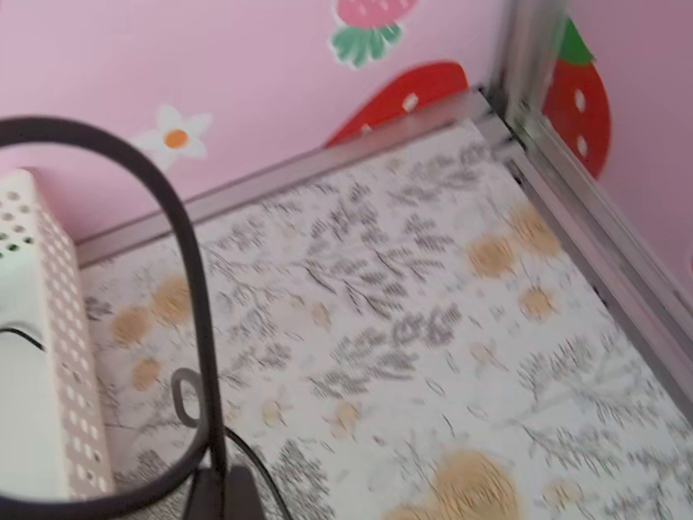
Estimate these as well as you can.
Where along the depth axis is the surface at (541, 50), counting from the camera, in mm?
432
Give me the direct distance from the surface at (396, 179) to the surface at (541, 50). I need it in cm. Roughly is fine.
14
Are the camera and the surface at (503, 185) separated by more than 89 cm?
no
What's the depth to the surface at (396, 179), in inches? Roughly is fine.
17
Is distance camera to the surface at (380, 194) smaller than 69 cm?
yes
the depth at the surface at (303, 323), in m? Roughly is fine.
0.38
